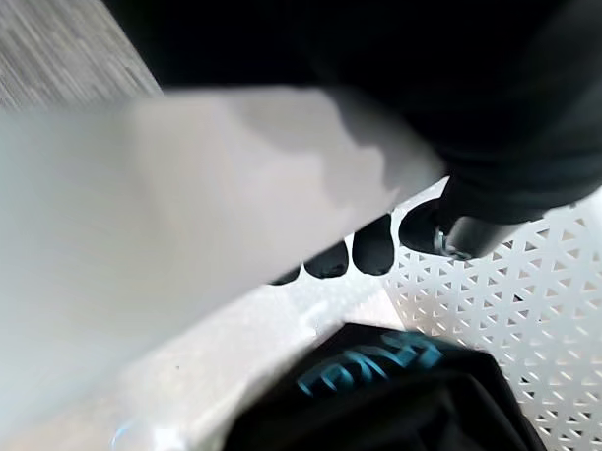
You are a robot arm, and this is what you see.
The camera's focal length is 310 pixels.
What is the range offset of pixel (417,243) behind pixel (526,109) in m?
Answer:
About 0.049 m
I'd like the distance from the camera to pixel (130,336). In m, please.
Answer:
About 0.043 m
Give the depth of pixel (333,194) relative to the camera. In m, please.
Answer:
About 0.057 m
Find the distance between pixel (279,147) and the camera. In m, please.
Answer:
About 0.051 m
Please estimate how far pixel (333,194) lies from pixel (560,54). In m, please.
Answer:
About 0.036 m
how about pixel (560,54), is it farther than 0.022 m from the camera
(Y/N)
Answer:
Y
